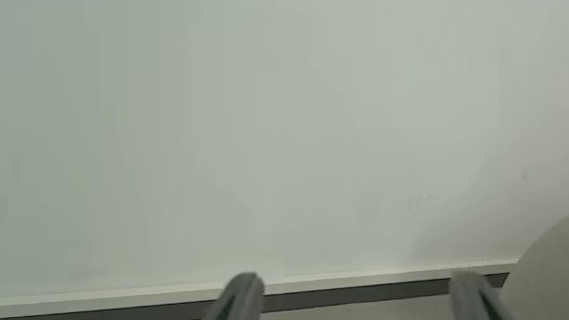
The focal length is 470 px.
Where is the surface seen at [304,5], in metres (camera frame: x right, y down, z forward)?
(0.025, -0.170, 0.561)

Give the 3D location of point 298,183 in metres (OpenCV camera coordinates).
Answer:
(0.021, 0.033, 0.662)

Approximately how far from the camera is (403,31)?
0.602 metres

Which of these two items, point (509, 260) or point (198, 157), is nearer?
point (198, 157)

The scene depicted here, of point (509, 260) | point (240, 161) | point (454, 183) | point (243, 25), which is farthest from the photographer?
point (509, 260)

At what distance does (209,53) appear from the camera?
560mm

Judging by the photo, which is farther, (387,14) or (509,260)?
(509,260)

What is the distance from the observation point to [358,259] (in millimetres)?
756

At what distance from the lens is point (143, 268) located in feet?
2.163

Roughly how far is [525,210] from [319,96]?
47.1 centimetres

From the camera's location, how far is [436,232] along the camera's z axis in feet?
2.537

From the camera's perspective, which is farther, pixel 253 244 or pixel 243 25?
pixel 253 244

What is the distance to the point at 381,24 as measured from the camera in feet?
1.939

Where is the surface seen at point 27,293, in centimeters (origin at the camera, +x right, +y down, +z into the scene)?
(-33.7, 17.6, 63.0)

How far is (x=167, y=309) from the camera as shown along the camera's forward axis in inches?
27.35

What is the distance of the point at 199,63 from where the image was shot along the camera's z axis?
561 mm

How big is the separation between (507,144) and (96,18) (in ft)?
1.926

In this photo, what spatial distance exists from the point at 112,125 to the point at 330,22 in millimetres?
276

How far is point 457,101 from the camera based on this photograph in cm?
66.4

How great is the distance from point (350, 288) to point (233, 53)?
0.432 meters

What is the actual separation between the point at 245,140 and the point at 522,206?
1.714ft

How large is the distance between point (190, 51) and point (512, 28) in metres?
0.422

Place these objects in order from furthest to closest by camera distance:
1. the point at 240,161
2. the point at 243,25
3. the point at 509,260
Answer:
the point at 509,260, the point at 240,161, the point at 243,25
